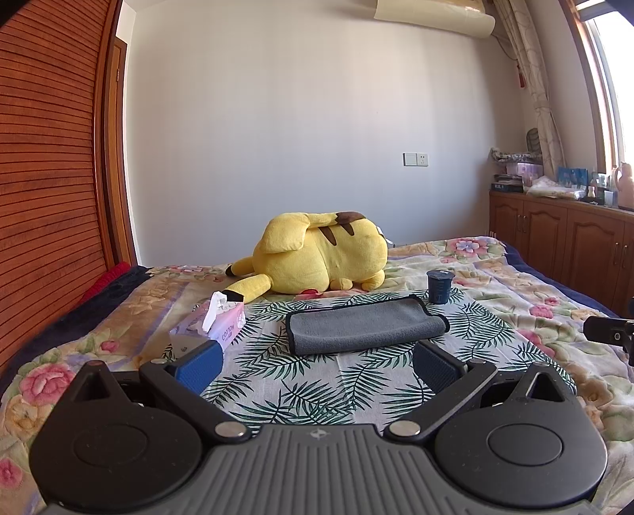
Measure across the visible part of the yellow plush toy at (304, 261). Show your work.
Physical size ≈ 21.3 cm
Edges: (300, 213), (307, 289)
Apparent size = √((307 - 300)² + (289 - 213)²) = 76 px
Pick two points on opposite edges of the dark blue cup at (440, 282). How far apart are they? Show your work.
Physical size ≈ 7.8 cm
Edges: (440, 270), (440, 304)
Apparent size = 304 - 270 = 34 px
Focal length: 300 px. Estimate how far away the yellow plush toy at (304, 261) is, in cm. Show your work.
Distance = focal length × physical size / apparent size = 300 × 21.3 / 76 = 84.1 cm
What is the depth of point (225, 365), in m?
0.46
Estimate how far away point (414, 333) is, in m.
0.50
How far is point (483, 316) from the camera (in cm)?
55.9
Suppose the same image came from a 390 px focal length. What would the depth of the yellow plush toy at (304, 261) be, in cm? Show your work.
Distance = focal length × physical size / apparent size = 390 × 21.3 / 76 = 109.3 cm
